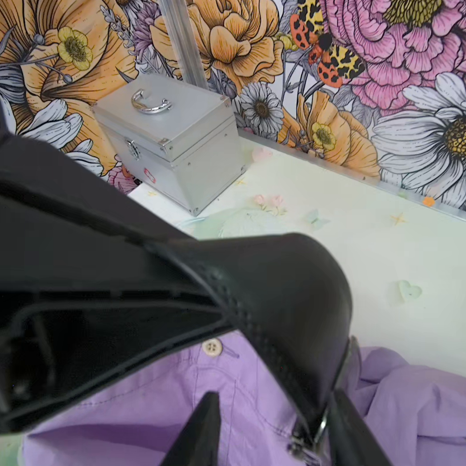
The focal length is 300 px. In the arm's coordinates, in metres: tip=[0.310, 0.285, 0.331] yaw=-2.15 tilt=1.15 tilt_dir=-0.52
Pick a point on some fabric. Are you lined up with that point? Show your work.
Fabric: pixel (427, 431)
Where the gripper would land, going straight down: (275, 401)
Error right in the picture ≈ 0.132 m
Error up in the picture ≈ 0.029 m, ignoring height (the point only appears below the landing spot because of the viewpoint)
Picture right, in the arm's axes = (cos(yaw), sin(yaw)) = (cos(-2.15), sin(-2.15)) = (-0.547, -0.837)
Picture up, in the arm's axes = (-sin(yaw), cos(yaw)) = (0.837, -0.547)
Move = error right × picture right + error up × picture up = 0.132 × (-0.547, -0.837) + 0.029 × (0.837, -0.547) = (-0.048, -0.126) m
Goal = tip + move = (0.310, 0.285) + (-0.048, -0.126) = (0.262, 0.159) m
Length of the move = √((-0.048)² + (-0.126)²) = 0.135 m
Lined up (within 0.02 m)? 0.135 ≥ 0.02, so no
